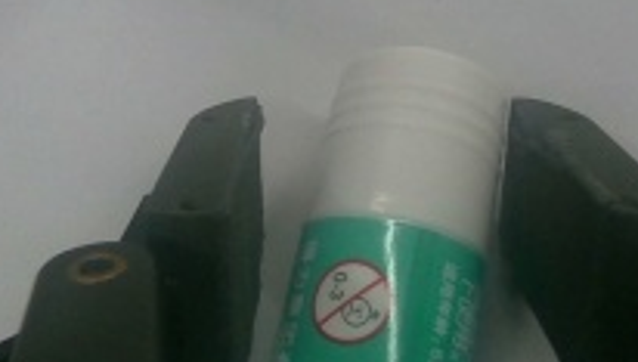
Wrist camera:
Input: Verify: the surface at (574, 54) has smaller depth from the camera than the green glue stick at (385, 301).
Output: Nope.
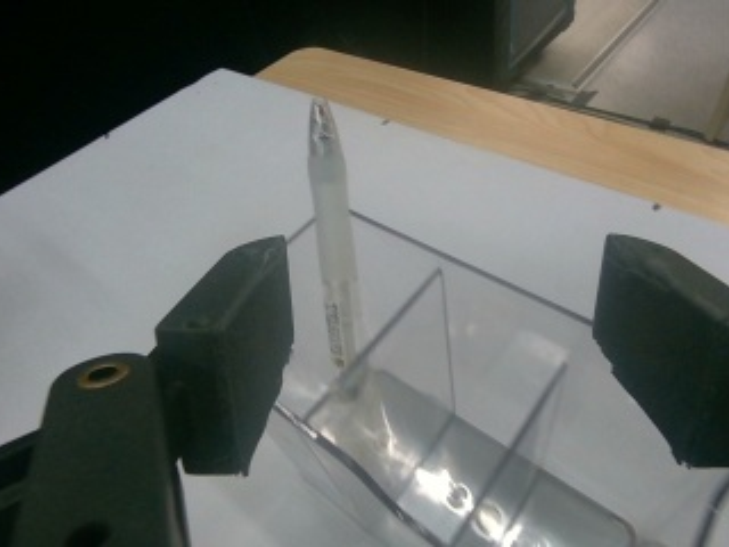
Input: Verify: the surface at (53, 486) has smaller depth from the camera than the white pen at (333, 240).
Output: Yep.
